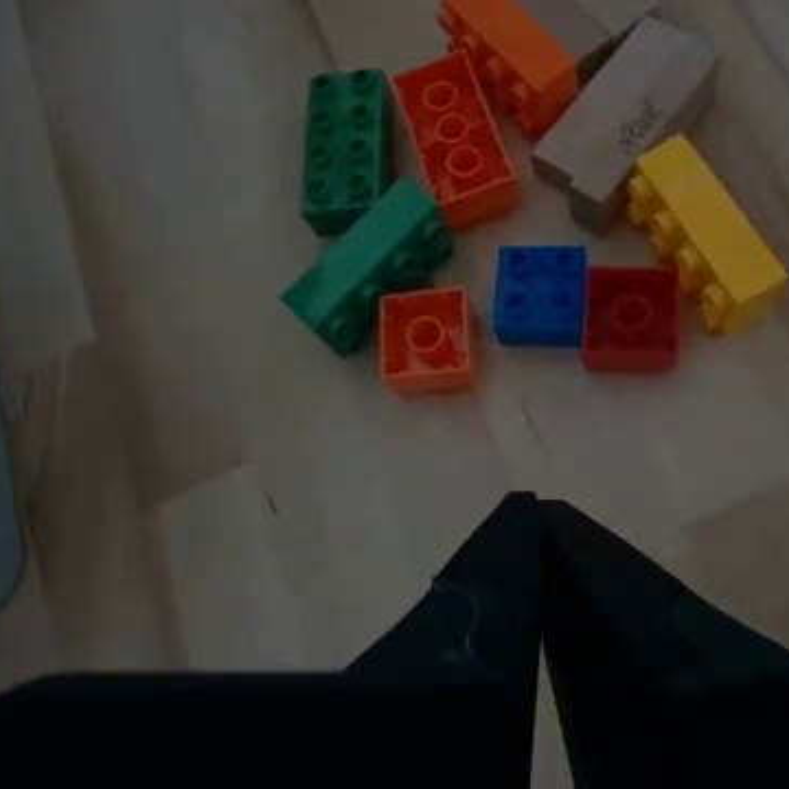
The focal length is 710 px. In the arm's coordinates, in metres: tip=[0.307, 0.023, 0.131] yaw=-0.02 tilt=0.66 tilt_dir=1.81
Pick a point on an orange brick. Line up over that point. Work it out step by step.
Orange brick: at (428, 316)
Spot straight below the gripper: (589, 564)
Gap right in the image ≈ -0.053 m
Gap up in the image ≈ 0.086 m
Image right, in the arm's axes = (cos(yaw), sin(yaw)) = (cos(-0.02), sin(-0.02)) = (1.000, -0.020)
Image up, in the arm's axes = (-sin(yaw), cos(yaw)) = (0.020, 1.000)
Move = gap right · image right + gap up · image up = -0.053 · (1.000, -0.020) + 0.086 · (0.020, 1.000) = (-0.051, 0.087) m
Goal = tip + move = (0.307, 0.023) + (-0.051, 0.087) = (0.256, 0.110) m
Distance to move = √((-0.051)² + 0.087²) = 0.101 m
Lined up to begin with (within 0.02 m)? 0.101 ≥ 0.02, so no
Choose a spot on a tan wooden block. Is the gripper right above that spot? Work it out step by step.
Tan wooden block: at (647, 97)
Spot straight below the gripper: (589, 564)
Gap right in the image ≈ 0.030 m
Gap up in the image ≈ 0.169 m
Image right, in the arm's axes = (cos(yaw), sin(yaw)) = (cos(-0.02), sin(-0.02)) = (1.000, -0.020)
Image up, in the arm's axes = (-sin(yaw), cos(yaw)) = (0.020, 1.000)
Move = gap right · image right + gap up · image up = 0.030 · (1.000, -0.020) + 0.169 · (0.020, 1.000) = (0.033, 0.168) m
Goal = tip + move = (0.307, 0.023) + (0.033, 0.168) = (0.340, 0.191) m
Distance to move = √(0.033² + 0.168²) = 0.171 m
Lined up (within 0.02 m)? 0.171 ≥ 0.02, so no
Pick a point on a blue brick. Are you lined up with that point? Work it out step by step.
Blue brick: at (540, 292)
Spot straight below the gripper: (589, 564)
Gap right in the image ≈ -0.013 m
Gap up in the image ≈ 0.094 m
Image right, in the arm's axes = (cos(yaw), sin(yaw)) = (cos(-0.02), sin(-0.02)) = (1.000, -0.020)
Image up, in the arm's axes = (-sin(yaw), cos(yaw)) = (0.020, 1.000)
Move = gap right · image right + gap up · image up = -0.013 · (1.000, -0.020) + 0.094 · (0.020, 1.000) = (-0.011, 0.094) m
Goal = tip + move = (0.307, 0.023) + (-0.011, 0.094) = (0.296, 0.117) m
Distance to move = √((-0.011)² + 0.094²) = 0.095 m
Lined up (within 0.02 m)? 0.095 ≥ 0.02, so no
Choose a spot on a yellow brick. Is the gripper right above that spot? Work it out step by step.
Yellow brick: at (704, 239)
Spot straight below the gripper: (589, 564)
Gap right in the image ≈ 0.044 m
Gap up in the image ≈ 0.104 m
Image right, in the arm's axes = (cos(yaw), sin(yaw)) = (cos(-0.02), sin(-0.02)) = (1.000, -0.020)
Image up, in the arm's axes = (-sin(yaw), cos(yaw)) = (0.020, 1.000)
Move = gap right · image right + gap up · image up = 0.044 · (1.000, -0.020) + 0.104 · (0.020, 1.000) = (0.046, 0.103) m
Goal = tip + move = (0.307, 0.023) + (0.046, 0.103) = (0.353, 0.126) m
Distance to move = √(0.046² + 0.103²) = 0.113 m
Lined up (within 0.02 m)? 0.113 ≥ 0.02, so no
